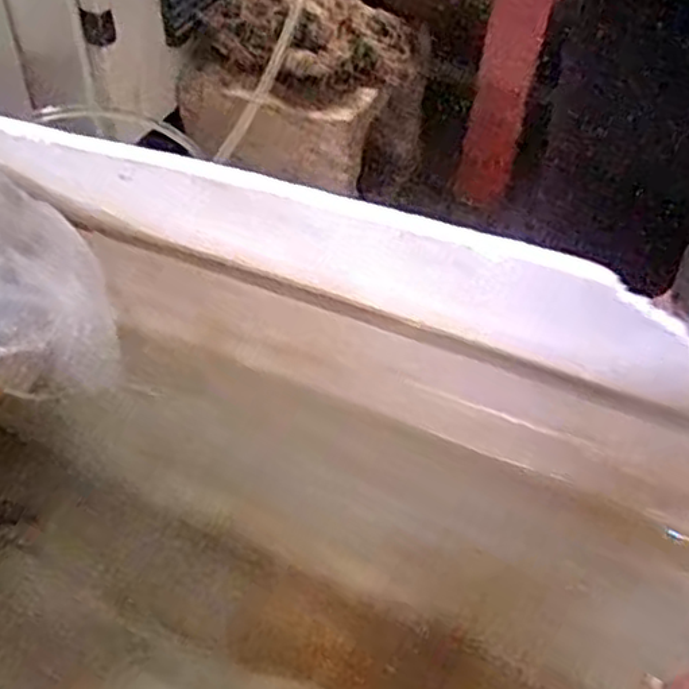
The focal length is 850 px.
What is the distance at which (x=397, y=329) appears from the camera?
1.746 ft

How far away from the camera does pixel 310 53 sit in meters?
0.76

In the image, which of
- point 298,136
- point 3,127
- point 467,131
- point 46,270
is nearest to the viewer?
point 3,127

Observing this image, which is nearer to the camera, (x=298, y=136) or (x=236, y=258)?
(x=236, y=258)

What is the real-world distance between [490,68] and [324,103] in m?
0.18

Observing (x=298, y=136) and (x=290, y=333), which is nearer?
(x=290, y=333)

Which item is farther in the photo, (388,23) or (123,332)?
(388,23)

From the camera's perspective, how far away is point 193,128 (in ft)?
2.67

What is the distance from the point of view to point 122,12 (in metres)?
0.70

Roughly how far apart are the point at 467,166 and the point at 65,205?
0.42 m

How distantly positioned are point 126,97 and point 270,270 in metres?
0.30

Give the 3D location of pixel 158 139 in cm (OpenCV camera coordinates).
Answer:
(-18.1, -20.0, 82.0)

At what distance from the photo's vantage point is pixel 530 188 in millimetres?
728

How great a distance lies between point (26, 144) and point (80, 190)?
0.06m

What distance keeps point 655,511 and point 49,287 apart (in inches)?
14.97

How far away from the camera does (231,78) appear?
773mm

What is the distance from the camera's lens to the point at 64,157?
0.48 metres

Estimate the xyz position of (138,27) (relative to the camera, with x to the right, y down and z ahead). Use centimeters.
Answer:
(-17.8, -27.3, 71.7)

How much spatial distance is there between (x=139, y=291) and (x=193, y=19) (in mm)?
367

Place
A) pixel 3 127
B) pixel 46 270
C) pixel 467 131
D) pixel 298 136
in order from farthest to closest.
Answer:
pixel 467 131 → pixel 298 136 → pixel 46 270 → pixel 3 127

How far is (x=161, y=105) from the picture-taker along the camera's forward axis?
2.609 ft

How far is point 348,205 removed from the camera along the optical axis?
41.2 cm

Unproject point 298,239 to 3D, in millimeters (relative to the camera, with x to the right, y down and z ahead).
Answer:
(-26, -59, 476)
